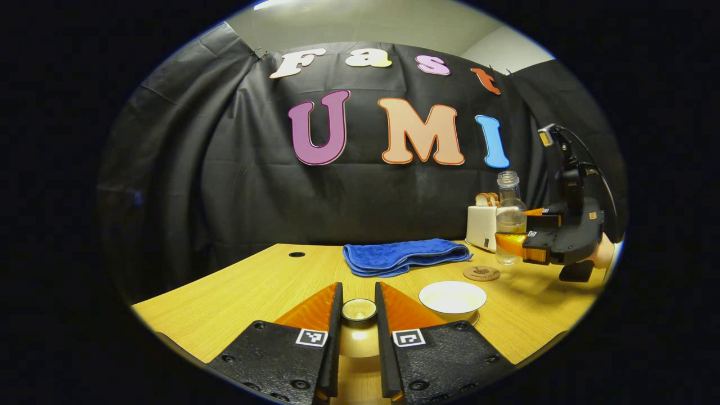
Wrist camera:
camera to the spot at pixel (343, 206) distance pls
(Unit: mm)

The depth is 664 mm.

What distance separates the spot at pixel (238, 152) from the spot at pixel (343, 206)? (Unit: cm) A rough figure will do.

I'd say 53 cm.

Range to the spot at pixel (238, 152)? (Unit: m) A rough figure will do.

Roughly 0.61 m from the viewpoint.

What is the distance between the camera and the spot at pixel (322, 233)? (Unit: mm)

Looks like 678 mm.

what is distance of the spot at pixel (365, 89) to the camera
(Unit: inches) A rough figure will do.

Somewhere near 25 in.

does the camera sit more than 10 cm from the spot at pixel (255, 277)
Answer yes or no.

yes

